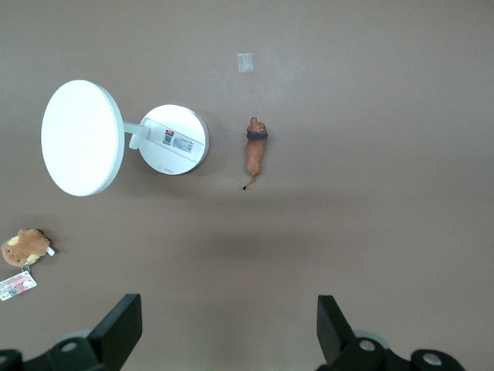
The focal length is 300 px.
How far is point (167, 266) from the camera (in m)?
0.59
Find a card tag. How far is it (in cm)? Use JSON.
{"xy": [21, 282], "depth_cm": 60.3}
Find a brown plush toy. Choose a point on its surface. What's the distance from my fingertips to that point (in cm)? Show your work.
Where the fingertips would meet: pixel (230, 302), depth ≈ 16.4 cm
Brown plush toy: pixel (21, 251), depth ≈ 55.6 cm
Forward = object depth − fingertip depth = 55.6 − 16.4 = 39.2 cm
Right of the fingertips ≈ -41.8 cm
Down from the fingertips ≈ 5.5 cm
Total distance = √(forward² + right² + down²) = √(39.2² + (-41.8)² + 5.5²) = 57.6 cm
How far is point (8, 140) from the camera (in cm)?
55.2
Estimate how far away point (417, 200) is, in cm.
53.9
